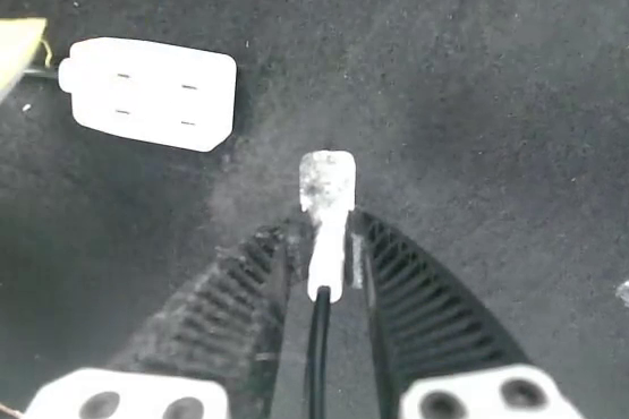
the white plug near (142,90) width across (inches): 1.3
the white plug near (142,90) z distance from camera (inches): 6.6
